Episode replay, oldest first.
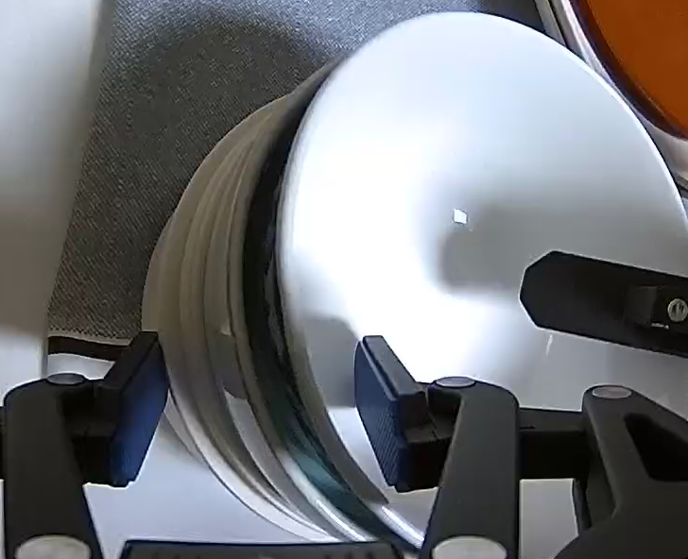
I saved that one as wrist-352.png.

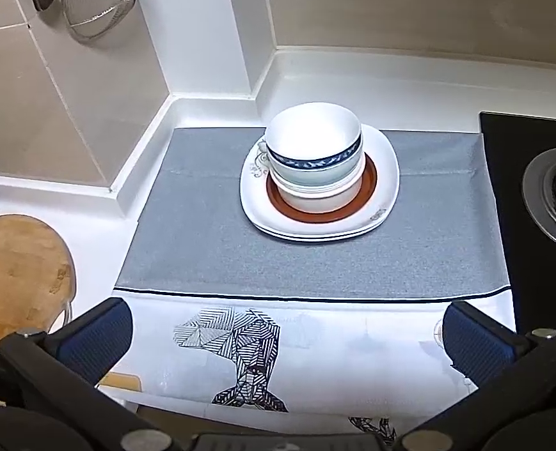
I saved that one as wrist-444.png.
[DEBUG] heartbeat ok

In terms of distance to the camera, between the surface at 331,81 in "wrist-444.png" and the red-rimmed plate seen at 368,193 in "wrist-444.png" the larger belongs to the surface at 331,81 in "wrist-444.png".
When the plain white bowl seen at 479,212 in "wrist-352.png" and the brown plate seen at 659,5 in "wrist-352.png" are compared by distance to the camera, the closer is the plain white bowl.
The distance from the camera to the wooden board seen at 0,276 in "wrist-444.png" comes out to sixty-five centimetres.
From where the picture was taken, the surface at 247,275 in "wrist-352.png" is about thirteen centimetres away.
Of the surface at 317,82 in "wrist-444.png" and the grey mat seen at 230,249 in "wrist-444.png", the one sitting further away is the surface at 317,82 in "wrist-444.png".
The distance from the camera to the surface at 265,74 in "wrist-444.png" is eighty-one centimetres.
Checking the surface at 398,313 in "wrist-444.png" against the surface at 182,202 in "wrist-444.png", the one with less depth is the surface at 398,313 in "wrist-444.png".
